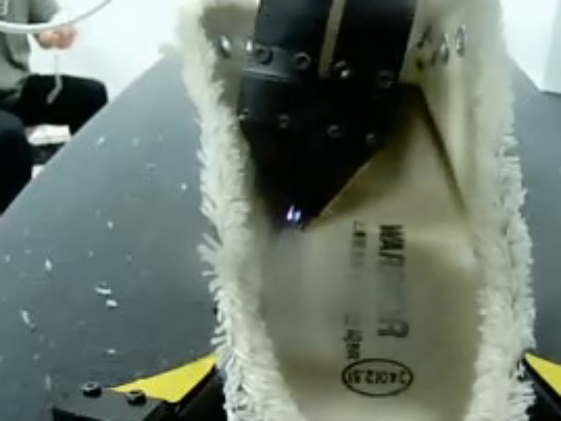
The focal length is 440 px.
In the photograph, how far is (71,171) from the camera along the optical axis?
252mm

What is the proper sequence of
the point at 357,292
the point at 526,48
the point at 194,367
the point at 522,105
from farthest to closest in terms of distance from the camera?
the point at 526,48
the point at 522,105
the point at 357,292
the point at 194,367

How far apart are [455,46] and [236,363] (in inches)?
3.93

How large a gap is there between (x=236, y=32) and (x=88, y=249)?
119 mm

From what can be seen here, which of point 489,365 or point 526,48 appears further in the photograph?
point 526,48

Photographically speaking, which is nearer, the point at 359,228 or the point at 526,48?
the point at 359,228

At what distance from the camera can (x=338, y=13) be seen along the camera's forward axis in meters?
0.114

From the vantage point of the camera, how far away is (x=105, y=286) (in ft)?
0.553

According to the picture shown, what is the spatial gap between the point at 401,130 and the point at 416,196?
2.3 centimetres

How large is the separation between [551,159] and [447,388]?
0.633 ft

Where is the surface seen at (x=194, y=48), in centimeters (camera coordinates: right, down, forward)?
(-2.6, -4.5, 11.9)

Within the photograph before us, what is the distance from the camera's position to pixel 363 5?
11.1cm

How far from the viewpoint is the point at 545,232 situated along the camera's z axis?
173mm

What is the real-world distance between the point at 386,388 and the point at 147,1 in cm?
171.3

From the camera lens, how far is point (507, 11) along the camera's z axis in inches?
15.74

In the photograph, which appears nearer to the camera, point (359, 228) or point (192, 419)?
point (192, 419)

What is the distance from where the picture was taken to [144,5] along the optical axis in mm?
1504

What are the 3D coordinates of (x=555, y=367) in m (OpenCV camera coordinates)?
(0.062, 0.038, 0.083)

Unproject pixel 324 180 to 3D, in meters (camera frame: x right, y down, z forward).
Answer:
(0.013, -0.009, 0.135)

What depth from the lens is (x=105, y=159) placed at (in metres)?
0.260

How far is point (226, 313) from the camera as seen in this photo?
9.4 centimetres

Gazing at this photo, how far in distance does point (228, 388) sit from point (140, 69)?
1.780 m

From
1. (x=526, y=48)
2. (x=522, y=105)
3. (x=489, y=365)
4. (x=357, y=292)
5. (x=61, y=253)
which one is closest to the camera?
(x=489, y=365)
